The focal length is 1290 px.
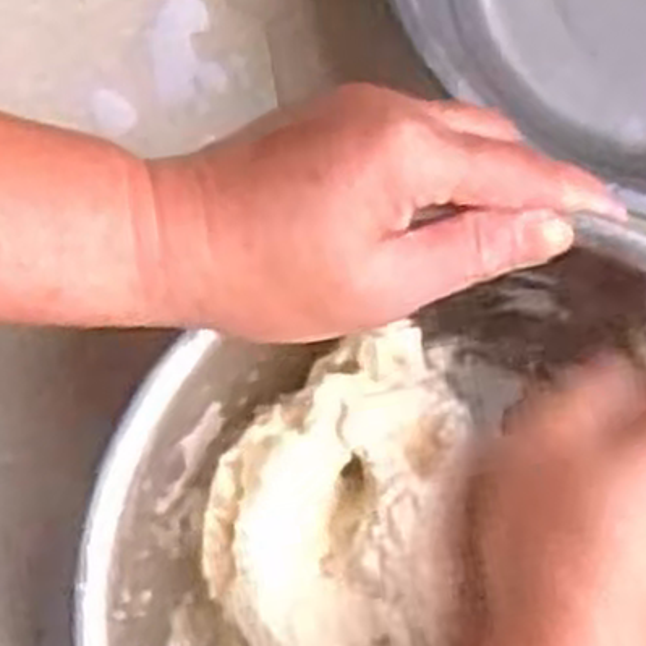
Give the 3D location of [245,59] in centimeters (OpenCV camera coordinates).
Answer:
(-3.0, -10.3, 49.6)

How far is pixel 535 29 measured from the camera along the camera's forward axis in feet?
1.596

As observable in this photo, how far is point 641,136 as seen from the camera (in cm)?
48.3

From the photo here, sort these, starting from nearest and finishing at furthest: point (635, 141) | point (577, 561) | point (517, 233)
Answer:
point (577, 561) → point (517, 233) → point (635, 141)

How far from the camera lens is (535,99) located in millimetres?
482

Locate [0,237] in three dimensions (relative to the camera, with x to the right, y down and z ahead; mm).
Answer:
(-83, -22, 333)

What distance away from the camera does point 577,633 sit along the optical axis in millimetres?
331

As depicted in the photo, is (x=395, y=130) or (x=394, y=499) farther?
(x=394, y=499)

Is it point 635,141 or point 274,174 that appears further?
point 635,141

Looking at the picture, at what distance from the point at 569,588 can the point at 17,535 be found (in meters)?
0.228

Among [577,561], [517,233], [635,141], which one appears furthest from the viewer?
[635,141]

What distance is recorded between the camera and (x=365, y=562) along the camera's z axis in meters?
0.395

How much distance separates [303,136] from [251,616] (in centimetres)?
14.7

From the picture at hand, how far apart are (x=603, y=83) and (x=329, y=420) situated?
0.179 meters

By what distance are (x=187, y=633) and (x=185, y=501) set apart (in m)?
0.045

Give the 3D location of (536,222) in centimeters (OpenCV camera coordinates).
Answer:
(6.3, -3.0, 37.8)

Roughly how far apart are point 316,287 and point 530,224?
0.072 m

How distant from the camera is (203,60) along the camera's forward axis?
0.498m

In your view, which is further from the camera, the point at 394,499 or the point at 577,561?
the point at 394,499

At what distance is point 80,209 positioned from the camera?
34.2 cm

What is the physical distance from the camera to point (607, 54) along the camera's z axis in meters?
0.490

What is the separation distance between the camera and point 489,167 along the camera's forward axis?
1.205ft

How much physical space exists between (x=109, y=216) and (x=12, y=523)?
180 mm
